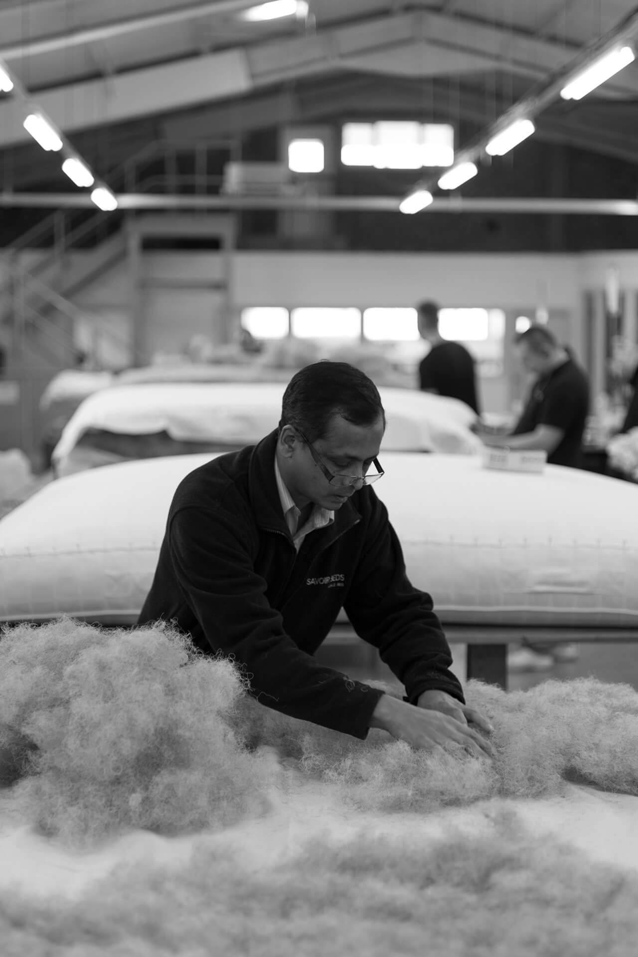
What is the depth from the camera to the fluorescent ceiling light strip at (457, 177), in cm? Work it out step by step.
Opposite edges: (439, 188), (475, 164)
Actual span across the line of sight ≈ 35.0 cm
Span in pixels = √((475 - 439)² + (188 - 164)²) = 43 px
Focal length ≈ 1070 px
Distance = focal length · actual span / span in pixels = 1070 · 35.0 / 43 = 870.9 cm
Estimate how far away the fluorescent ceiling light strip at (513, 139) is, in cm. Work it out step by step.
Opposite edges: (486, 154), (532, 122)
Actual span across the line of sight ≈ 36.9 cm
Span in pixels = √((532 - 486)² + (154 - 122)²) = 56 px
Distance = focal length · actual span / span in pixels = 1070 · 36.9 / 56 = 705.1 cm
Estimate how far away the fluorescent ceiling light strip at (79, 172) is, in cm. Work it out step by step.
Opposite edges: (65, 159), (91, 186)
Actual span across the line of sight ≈ 28.1 cm
Span in pixels = √((91 - 65)² + (186 - 159)²) = 37 px
Distance = focal length · actual span / span in pixels = 1070 · 28.1 / 37 = 812.6 cm
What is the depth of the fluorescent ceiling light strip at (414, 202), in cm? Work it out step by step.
Opposite edges: (400, 212), (430, 192)
Actual span across the line of sight ≈ 33.2 cm
Span in pixels = √((430 - 400)² + (212 - 192)²) = 36 px
Distance = focal length · actual span / span in pixels = 1070 · 33.2 / 36 = 986.8 cm
